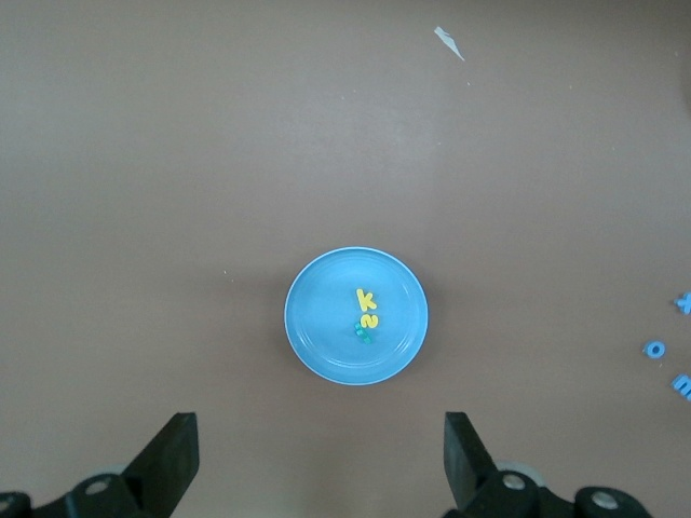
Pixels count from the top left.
Point to the blue plate.
(x=324, y=351)

